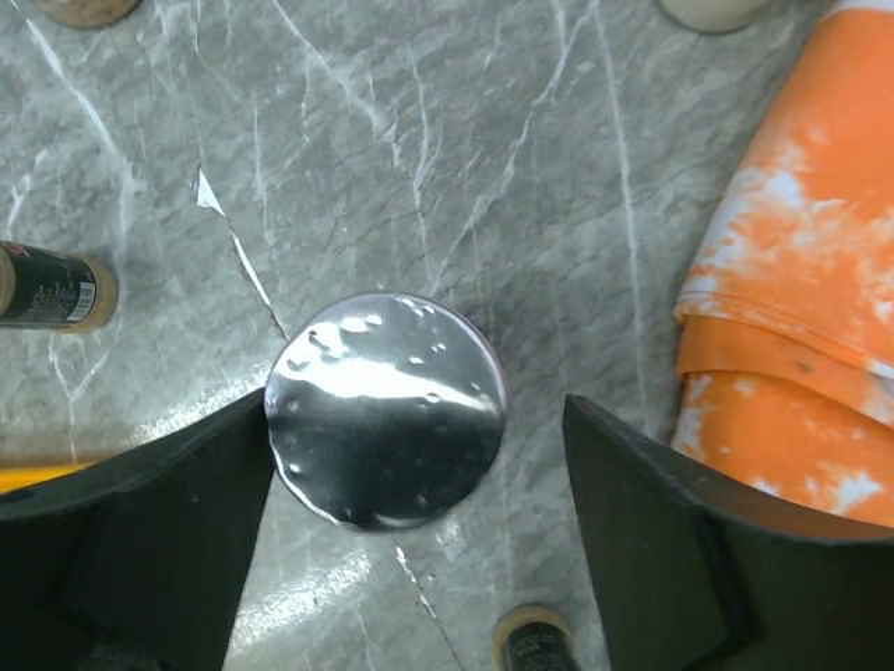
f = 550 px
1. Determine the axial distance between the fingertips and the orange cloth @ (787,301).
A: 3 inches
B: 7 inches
A: 3 inches
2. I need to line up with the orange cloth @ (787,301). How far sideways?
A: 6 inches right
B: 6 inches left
A: 6 inches right
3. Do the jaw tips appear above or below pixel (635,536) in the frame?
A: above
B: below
A: above
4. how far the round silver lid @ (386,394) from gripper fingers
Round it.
1 inch
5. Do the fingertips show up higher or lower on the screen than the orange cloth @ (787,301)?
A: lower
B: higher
A: lower
